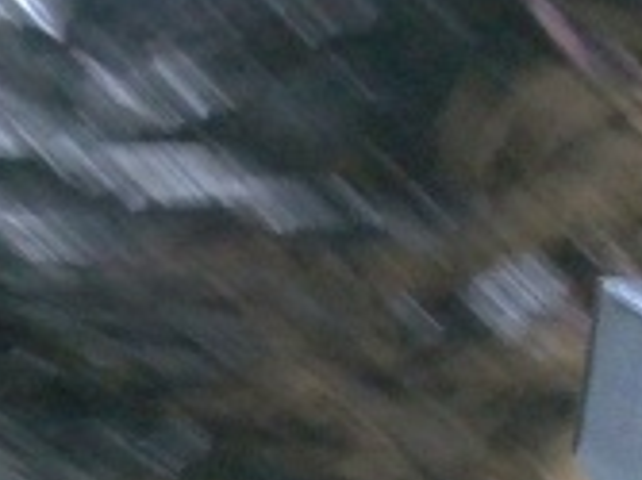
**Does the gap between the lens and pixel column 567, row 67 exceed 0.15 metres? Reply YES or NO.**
NO

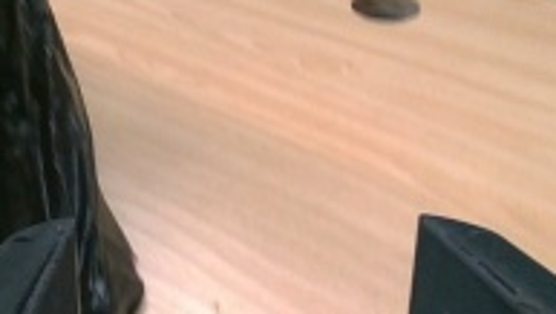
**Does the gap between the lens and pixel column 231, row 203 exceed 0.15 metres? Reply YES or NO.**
YES

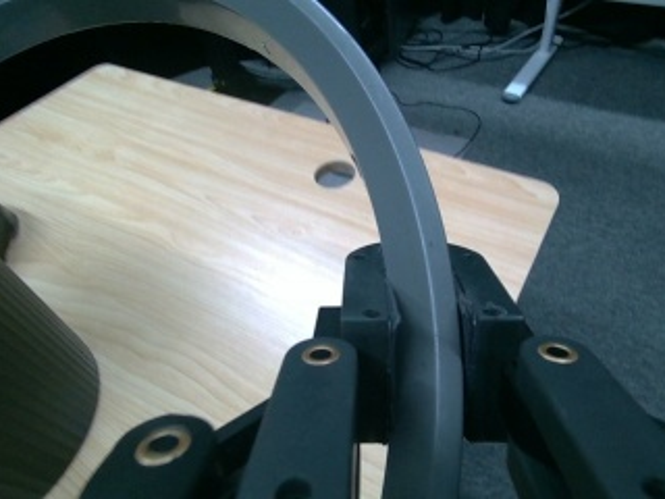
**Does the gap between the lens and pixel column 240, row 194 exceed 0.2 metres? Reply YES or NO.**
YES

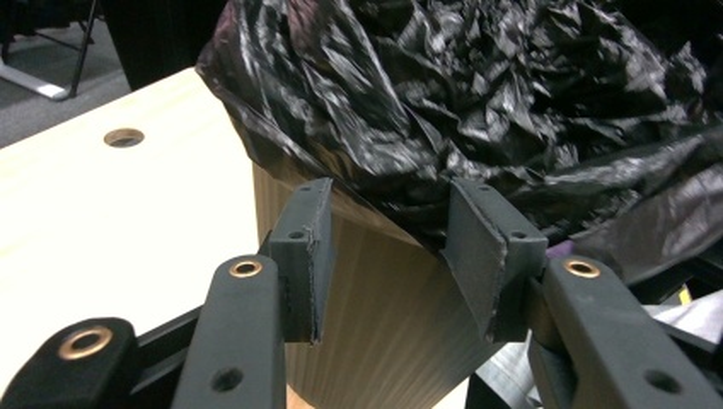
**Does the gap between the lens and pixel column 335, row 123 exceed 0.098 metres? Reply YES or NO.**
YES

